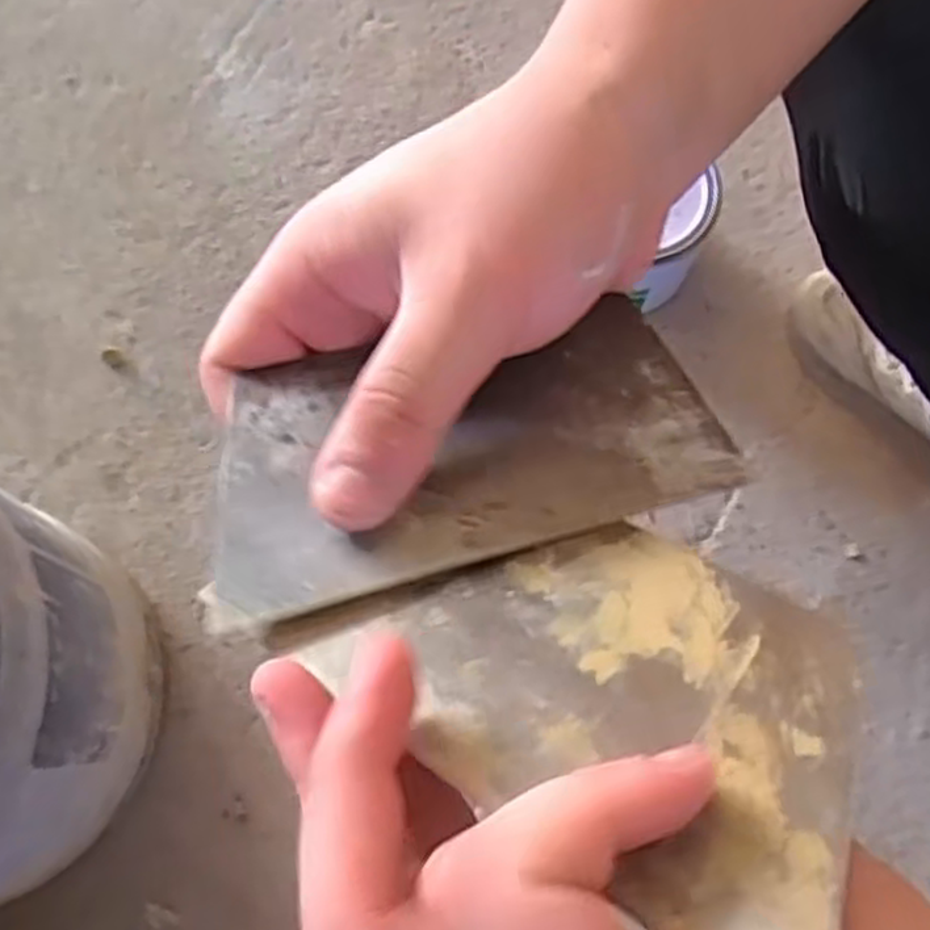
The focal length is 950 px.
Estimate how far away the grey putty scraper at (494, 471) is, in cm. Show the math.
Edge pixels: (212, 565), (717, 417)
Actual size ~ 13.0 cm
Size in pixels = sqrt((717 - 212)**2 + (565 - 417)**2) = 526 px
Distance from the camera = focal length * actual size / size in pixels = 950 * 13.0 / 526 = 23.5 cm
